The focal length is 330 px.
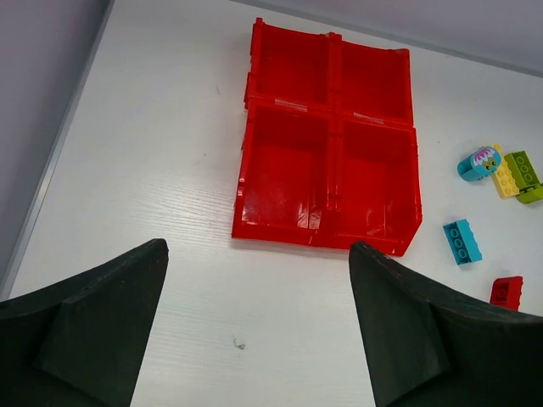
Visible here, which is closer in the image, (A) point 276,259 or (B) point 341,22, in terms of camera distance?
(A) point 276,259

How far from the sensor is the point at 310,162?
1.647 feet

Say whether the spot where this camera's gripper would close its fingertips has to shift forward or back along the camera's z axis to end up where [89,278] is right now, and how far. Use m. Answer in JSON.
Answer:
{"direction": "back", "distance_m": 0.052}

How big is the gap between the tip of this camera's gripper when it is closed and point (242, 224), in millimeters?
266

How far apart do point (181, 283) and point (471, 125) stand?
556 millimetres

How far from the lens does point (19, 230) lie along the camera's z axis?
423 mm

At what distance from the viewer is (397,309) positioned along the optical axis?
9.2 centimetres

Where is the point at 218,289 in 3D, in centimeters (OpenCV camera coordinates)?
(-6.5, 10.6, 43.3)

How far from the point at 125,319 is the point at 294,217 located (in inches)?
14.85

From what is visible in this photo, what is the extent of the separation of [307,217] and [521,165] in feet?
1.280

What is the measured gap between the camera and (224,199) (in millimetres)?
471

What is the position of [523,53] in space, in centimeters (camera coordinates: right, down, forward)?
(49.7, -30.2, 63.8)

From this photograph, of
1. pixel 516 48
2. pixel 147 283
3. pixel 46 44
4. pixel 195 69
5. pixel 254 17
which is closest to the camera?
pixel 147 283

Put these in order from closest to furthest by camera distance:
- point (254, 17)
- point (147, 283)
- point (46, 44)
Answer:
point (147, 283)
point (46, 44)
point (254, 17)

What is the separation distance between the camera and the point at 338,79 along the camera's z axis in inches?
18.40

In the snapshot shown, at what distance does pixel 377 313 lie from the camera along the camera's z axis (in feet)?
0.358

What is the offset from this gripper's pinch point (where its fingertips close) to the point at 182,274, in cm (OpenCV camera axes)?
(-10.6, 6.8, 28.2)

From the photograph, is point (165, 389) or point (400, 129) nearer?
point (165, 389)

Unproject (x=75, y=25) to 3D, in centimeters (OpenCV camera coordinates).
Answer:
(-29.6, -28.0, 50.2)

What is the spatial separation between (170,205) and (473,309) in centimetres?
42.4

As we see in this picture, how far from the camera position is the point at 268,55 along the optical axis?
1.801 feet

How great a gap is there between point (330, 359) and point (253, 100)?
1.160ft

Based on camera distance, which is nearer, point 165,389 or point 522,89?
point 165,389

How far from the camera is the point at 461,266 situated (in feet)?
1.640

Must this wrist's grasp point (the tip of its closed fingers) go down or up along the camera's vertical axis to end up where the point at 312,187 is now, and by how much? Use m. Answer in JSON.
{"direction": "up", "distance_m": 0.047}

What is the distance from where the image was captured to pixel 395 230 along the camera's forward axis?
1.536ft

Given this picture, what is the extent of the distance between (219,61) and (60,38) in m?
0.230
